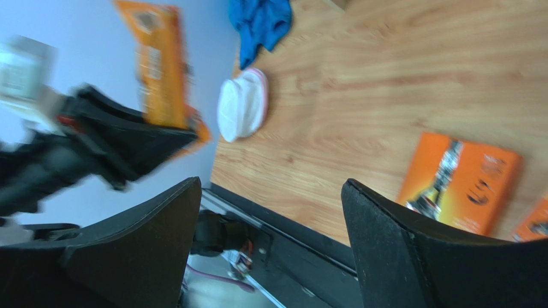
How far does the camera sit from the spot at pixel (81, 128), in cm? ~24.8 centimeters
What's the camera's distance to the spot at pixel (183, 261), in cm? ~12.2 centimeters
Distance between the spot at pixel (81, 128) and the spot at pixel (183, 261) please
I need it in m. ~0.196 meters
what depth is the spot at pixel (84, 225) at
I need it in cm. ~73.3 centimeters
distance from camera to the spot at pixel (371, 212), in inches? ~4.1 inches
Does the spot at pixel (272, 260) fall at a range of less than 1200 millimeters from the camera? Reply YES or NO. YES
